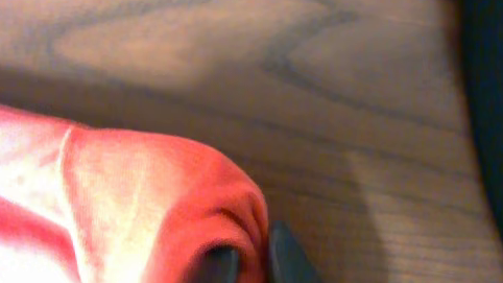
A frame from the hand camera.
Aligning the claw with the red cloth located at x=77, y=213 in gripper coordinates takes 8.8 centimetres to the left and 4.1 centimetres down.
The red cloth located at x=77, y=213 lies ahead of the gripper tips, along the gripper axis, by 6.3 centimetres.
